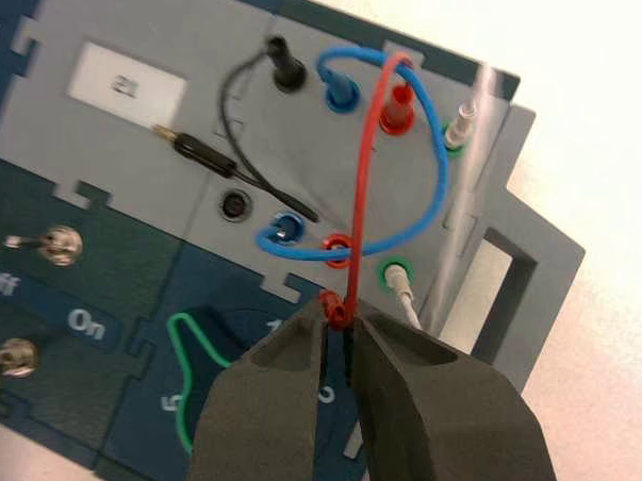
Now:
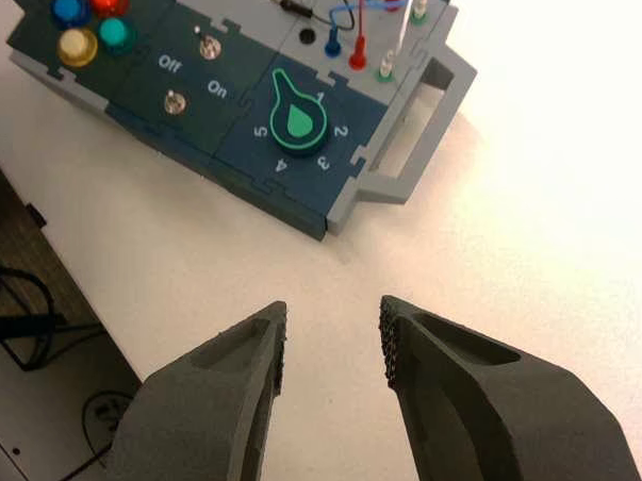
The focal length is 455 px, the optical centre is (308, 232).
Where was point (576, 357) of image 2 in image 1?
out of view
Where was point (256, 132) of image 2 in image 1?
[165, 405]
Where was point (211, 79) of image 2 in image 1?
[73, 306]
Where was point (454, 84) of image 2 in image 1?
[542, 278]
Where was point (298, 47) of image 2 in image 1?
[222, 228]
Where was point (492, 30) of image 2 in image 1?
[576, 76]
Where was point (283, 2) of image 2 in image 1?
[181, 142]
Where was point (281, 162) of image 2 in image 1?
hidden
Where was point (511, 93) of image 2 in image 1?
[616, 190]
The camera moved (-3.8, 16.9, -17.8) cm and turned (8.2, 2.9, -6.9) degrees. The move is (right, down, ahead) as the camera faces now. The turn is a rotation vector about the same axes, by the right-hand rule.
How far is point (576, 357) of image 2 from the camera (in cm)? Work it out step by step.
Same point in image 1: out of view, so can't triangulate
Depth by eye: about 39.8 cm
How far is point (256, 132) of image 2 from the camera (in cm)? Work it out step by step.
Same point in image 1: (165, 405)
Lens distortion: small
Corrected for the turn = (165, 405) rotated by (-8.2, -2.9, 6.9) degrees = (103, 466)
Shift in y = 466 - 132 = 334 px
Pixels from centre = 466 - 232 = 234 px
Depth = (focal length * move down - pixels from centre * move ahead) / shift = (455 * 16.9 - 234 * (-17.8)) / 334 = (7689.5 - (-4165.2)) / 334 = 11854.7 / 334 = 35.5 cm
